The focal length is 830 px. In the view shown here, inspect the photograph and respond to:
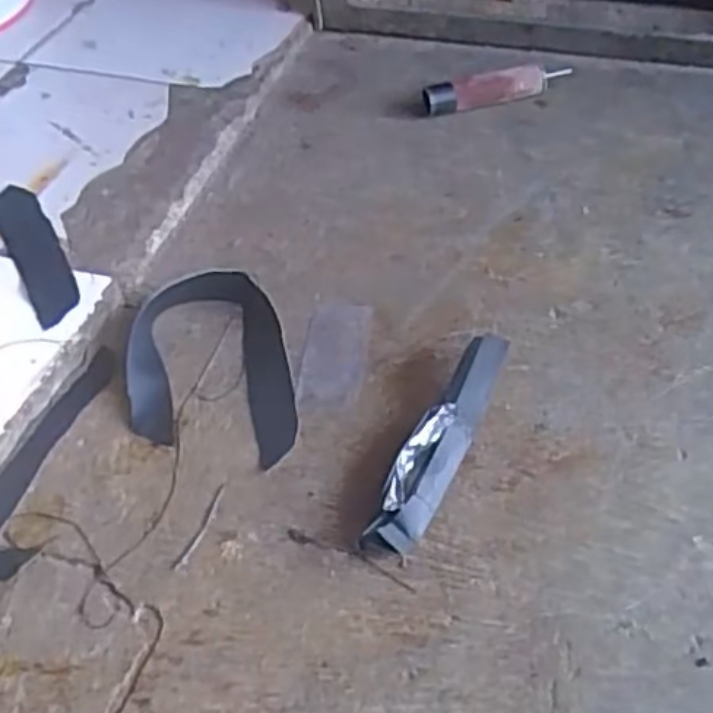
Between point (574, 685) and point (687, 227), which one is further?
point (687, 227)

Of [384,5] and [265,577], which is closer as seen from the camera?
[265,577]

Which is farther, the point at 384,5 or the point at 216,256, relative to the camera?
the point at 384,5

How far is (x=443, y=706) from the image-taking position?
0.484m

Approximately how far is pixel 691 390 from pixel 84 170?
60.5cm

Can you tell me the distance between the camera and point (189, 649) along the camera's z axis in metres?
0.522

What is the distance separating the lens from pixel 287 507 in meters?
0.580

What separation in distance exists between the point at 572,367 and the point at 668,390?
0.073 m

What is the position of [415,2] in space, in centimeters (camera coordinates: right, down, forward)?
(7.2, -43.0, 98.7)

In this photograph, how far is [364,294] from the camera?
2.327ft

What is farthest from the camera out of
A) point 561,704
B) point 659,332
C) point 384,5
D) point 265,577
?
point 384,5

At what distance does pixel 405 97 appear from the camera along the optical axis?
89.8 centimetres

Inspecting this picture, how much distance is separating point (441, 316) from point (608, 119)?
1.087 feet

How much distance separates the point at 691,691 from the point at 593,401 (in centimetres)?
20.8

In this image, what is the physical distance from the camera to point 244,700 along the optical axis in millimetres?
498

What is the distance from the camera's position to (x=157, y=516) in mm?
589

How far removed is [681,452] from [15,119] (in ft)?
2.442

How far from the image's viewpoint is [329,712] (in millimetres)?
489

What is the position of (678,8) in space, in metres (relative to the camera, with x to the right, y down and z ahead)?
(0.367, -0.397, 0.909)

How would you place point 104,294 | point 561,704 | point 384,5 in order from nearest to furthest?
point 561,704 → point 104,294 → point 384,5

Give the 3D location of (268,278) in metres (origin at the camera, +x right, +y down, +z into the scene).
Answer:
(-0.077, -0.069, 0.737)

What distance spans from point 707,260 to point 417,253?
251mm

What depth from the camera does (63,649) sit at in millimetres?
533
